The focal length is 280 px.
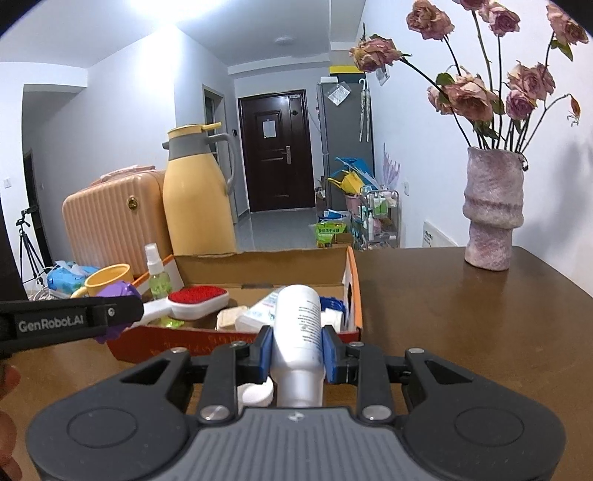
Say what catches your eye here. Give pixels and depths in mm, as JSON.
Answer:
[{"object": "red brush", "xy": [196, 301], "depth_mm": 336}, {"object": "white bottle", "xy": [298, 335], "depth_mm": 137}, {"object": "table", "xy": [463, 314], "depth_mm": 344}]

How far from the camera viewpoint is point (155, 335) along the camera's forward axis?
267 millimetres

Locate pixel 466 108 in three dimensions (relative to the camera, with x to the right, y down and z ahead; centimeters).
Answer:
(23.0, -21.5, 27.7)

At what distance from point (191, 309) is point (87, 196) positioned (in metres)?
0.428

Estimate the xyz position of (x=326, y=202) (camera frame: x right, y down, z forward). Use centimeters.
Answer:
(36.0, -78.9, 332.6)

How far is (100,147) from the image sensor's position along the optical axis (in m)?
2.415

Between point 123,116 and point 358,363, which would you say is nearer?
point 358,363

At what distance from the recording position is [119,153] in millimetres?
2441

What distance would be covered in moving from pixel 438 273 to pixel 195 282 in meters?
0.459

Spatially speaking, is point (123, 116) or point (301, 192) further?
point (301, 192)

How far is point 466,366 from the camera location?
25.4 centimetres

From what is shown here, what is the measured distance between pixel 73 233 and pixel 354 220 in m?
2.359

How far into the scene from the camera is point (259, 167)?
14.435ft

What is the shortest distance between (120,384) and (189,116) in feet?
10.820

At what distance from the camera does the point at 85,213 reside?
49.0 cm

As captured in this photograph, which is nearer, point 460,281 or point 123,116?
point 460,281

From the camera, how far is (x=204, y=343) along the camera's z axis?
260 millimetres

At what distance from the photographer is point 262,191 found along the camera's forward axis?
4.550m
